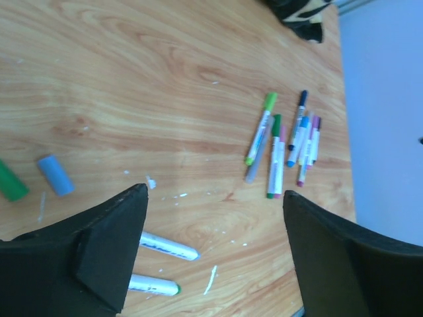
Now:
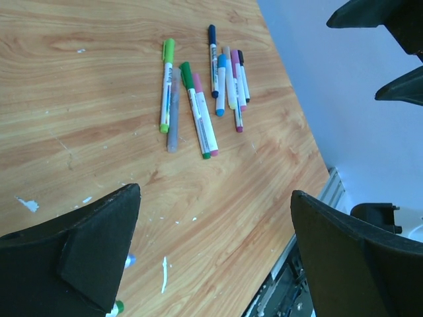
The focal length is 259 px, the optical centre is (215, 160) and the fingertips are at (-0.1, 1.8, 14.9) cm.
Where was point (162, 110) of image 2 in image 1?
[252, 146]
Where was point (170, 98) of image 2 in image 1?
[261, 139]
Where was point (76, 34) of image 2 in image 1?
[216, 70]
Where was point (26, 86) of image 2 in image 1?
[177, 97]
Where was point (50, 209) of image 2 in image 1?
[161, 191]
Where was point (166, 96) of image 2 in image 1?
[259, 136]
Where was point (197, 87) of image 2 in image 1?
[281, 137]
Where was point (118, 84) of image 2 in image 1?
[230, 115]
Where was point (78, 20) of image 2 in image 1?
[220, 60]
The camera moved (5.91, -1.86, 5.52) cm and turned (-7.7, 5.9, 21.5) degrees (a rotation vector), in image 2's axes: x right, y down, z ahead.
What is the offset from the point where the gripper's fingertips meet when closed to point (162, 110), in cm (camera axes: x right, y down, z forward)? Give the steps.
In image 1: (252, 146)
Lens distortion: small
Corrected for the turn = (252, 146) rotated by (7.7, -5.9, -21.5) degrees = (212, 104)
Disparity in x = 212 - 162 = 50 px
Pixels from centre = 212 - 215 = -3 px
Depth = (focal length * move right - pixels from centre * move ahead) / disparity = (259 * 5.91 - (-3) * 5.52) / 50 = (1530.69 - (-16.56)) / 50 = 1547.25 / 50 = 30.9 cm
Right of the camera = (x - centre x) * depth / focal length = (162 - 215) * 30.9 / 259 = -6.3 cm
Down from the camera = (y - centre y) * depth / focal length = (110 - 160) * 30.9 / 259 = -6.0 cm
Offset = (right, down, depth) - fingertips = (-6.3, -6.0, 30.9) - (-0.1, 1.8, 14.9) = (-6.2, -7.8, 16.0) cm
Would the fingertips close on that exact spot? no
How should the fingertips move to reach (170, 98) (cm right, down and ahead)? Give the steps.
In image 1: (261, 139)
Lens distortion: small
Corrected for the turn = (261, 139) rotated by (7.7, -5.9, -21.5) degrees = (218, 94)
Disparity in x = 218 - 170 = 48 px
Pixels from centre = 218 - 215 = 3 px
Depth = (focal length * move right - pixels from centre * move ahead) / disparity = (259 * 5.91 - 3 * 5.52) / 48 = (1530.69 - 16.56) / 48 = 1514.13 / 48 = 31.5 cm
Right of the camera ≈ -5.5 cm
Down from the camera ≈ -7.7 cm
Offset = (right, down, depth) - fingertips = (-5.5, -7.7, 31.5) - (-0.1, 1.8, 14.9) = (-5.4, -9.5, 16.6) cm
Would the fingertips close on that exact spot? no
